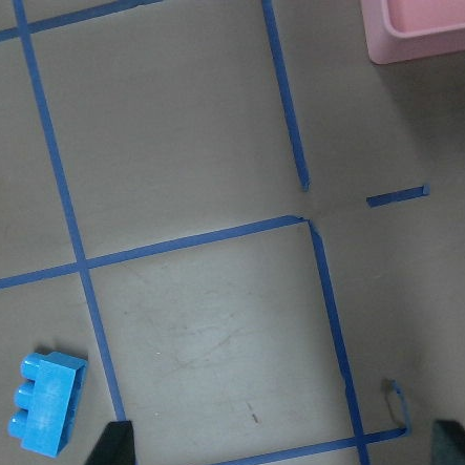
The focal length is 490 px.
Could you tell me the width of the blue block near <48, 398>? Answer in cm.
6.2 centimeters
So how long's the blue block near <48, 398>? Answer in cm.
10.0 centimeters
